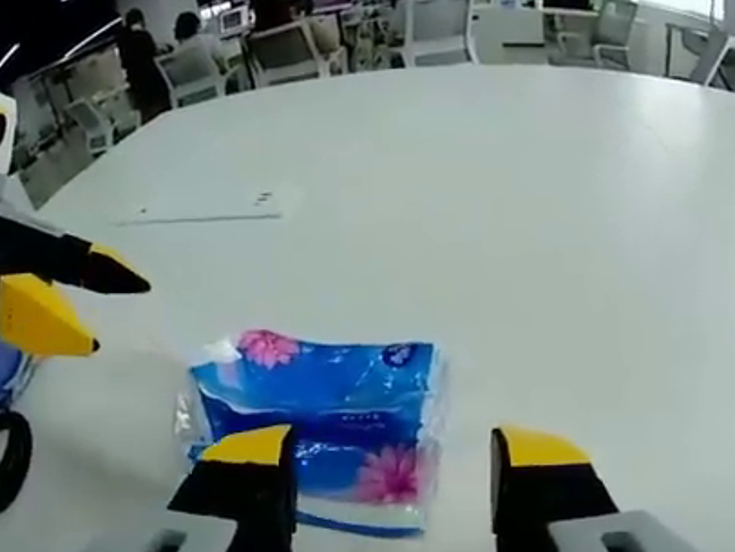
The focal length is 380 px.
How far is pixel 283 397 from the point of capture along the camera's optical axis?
0.21 meters

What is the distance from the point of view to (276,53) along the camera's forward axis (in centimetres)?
198.5

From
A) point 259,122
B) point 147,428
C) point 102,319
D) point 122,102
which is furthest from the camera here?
point 122,102

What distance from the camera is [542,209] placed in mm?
308

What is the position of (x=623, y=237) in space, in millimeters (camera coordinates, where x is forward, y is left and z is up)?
(261, -209, 29)

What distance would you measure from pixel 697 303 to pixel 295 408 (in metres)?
0.27

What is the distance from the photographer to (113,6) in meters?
3.65

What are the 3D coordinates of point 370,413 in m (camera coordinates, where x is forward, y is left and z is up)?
(0.160, -0.001, -0.060)

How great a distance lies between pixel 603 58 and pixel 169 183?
257.3cm

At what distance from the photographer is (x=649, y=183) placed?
1.018 feet

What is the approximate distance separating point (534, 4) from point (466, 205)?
310.2 cm

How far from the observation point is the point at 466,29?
1965mm

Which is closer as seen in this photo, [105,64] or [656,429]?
[656,429]

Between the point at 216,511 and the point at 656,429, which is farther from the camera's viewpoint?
the point at 656,429

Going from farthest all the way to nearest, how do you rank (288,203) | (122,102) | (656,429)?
(122,102) > (288,203) > (656,429)

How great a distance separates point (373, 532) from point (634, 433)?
14.2cm

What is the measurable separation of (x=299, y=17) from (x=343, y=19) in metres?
1.07

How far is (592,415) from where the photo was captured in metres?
0.17

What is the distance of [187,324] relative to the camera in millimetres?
277

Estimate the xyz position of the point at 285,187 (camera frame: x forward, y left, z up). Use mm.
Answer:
(417, 93, 99)

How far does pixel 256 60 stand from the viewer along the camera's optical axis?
204.0 cm

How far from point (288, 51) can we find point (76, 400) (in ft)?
7.46

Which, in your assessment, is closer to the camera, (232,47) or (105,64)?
(232,47)
